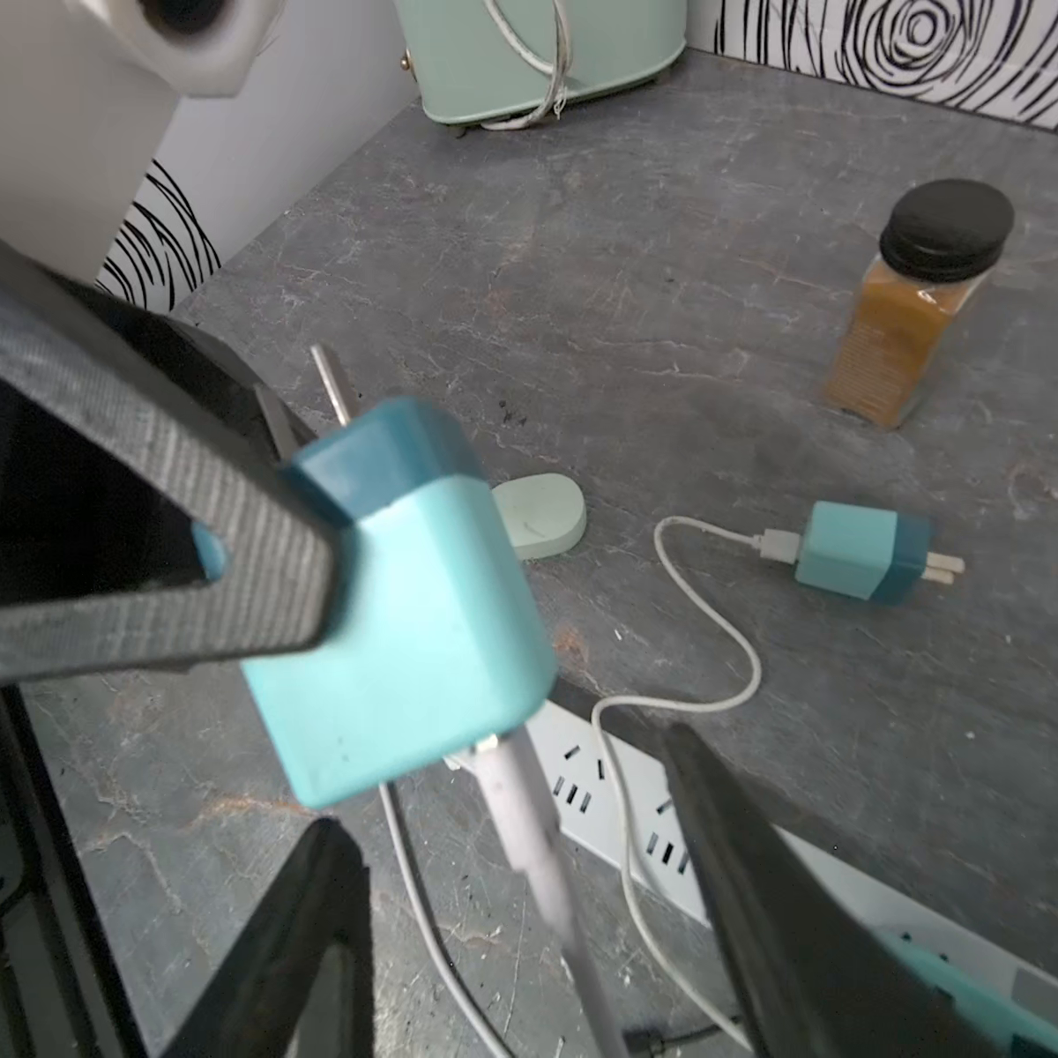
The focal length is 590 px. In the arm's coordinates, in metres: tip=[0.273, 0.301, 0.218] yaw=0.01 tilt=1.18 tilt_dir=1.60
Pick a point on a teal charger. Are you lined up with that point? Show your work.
Teal charger: at (398, 632)
Where the gripper would land if lowered straight down: (523, 997)
Offset right in the picture ~ -0.014 m
Offset up in the picture ~ 0.021 m
Picture right, in the arm's axes = (cos(yaw), sin(yaw)) = (cos(0.01), sin(0.01)) = (1.000, 0.010)
Picture up, in the arm's axes = (-sin(yaw), cos(yaw)) = (-0.010, 1.000)
Move = offset right * picture right + offset up * picture up = -0.014 * (1.000, 0.010) + 0.021 * (-0.010, 1.000) = (-0.014, 0.021) m
Target = tip + move = (0.273, 0.301) + (-0.014, 0.021) = (0.259, 0.322) m
Length of the move = sqrt((-0.014)**2 + 0.021**2) = 0.025 m
Lined up (within 0.02 m)? 0.025 >= 0.02, so no
